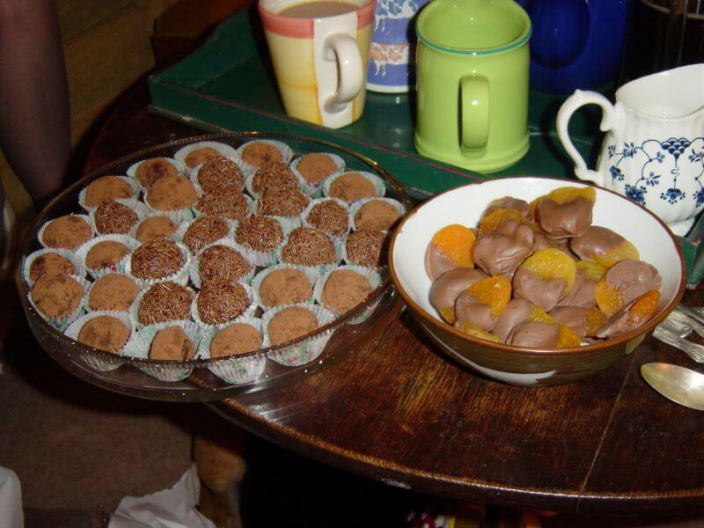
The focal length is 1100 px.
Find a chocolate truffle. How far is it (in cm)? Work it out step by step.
Location: (308, 248)
Endpoints: (283, 246), (334, 249)
Size in pixels = √((334 − 283)² + (249 − 246)²) = 51 px
Actual size ≈ 3.7 cm
Depth = focal length × actual size / size in pixels = 1100 × 3.7 / 51 = 79.8 cm
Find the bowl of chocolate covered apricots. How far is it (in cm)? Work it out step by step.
Location: (537, 277)
Endpoints: (389, 264), (682, 285)
Size in pixels = √((682 − 389)² + (285 − 264)²) = 294 px
Actual size ≈ 17.6 cm
Depth = focal length × actual size / size in pixels = 1100 × 17.6 / 294 = 65.9 cm
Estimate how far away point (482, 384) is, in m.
0.68
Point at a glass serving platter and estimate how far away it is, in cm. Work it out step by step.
Location: (202, 371)
Endpoints: (37, 336), (385, 276)
Size in pixels = √((385 − 37)² + (336 − 276)²) = 353 px
Actual size ≈ 22.5 cm
Depth = focal length × actual size / size in pixels = 1100 × 22.5 / 353 = 70.1 cm
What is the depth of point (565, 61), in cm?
89.7
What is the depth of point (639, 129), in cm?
71.6
